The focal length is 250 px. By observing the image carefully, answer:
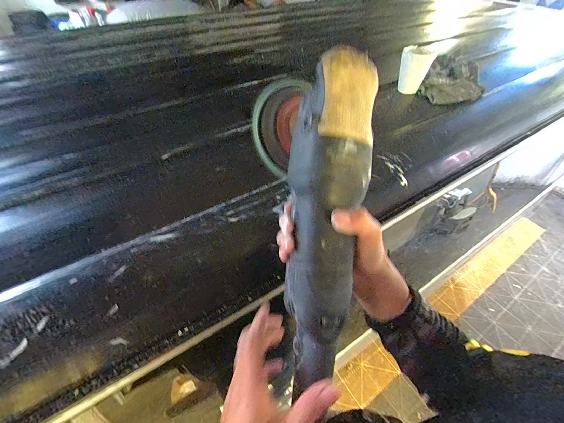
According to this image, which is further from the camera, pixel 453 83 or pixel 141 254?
pixel 453 83

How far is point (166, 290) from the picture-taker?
1.115ft

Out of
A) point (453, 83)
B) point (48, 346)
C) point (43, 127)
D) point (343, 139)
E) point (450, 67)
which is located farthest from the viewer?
point (43, 127)

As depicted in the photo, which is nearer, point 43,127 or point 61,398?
point 61,398

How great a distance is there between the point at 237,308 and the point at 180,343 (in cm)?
8.5

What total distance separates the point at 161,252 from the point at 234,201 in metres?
0.131

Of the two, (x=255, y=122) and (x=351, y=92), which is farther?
(x=255, y=122)

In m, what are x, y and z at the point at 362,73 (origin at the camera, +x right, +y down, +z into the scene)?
(0.083, -0.141, 0.257)

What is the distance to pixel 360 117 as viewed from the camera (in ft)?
0.852

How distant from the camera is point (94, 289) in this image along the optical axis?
1.018ft

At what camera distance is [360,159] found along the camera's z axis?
25.6cm

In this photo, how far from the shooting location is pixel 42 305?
11.64 inches

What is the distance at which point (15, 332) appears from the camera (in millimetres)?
280

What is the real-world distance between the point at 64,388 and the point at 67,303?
0.306ft

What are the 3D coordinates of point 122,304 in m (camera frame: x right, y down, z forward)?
(-0.197, 0.115, 0.311)

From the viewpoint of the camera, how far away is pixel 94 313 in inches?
11.77

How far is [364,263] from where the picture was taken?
286 mm

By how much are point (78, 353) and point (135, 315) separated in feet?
0.218

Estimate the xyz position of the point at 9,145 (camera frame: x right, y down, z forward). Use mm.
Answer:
(-2020, -492, 1862)

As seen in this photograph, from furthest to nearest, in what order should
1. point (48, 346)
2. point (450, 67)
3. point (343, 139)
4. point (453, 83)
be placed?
point (450, 67)
point (453, 83)
point (48, 346)
point (343, 139)

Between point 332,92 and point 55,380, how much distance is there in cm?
43.6

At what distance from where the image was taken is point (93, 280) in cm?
31.6

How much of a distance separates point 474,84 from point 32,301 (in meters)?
0.984
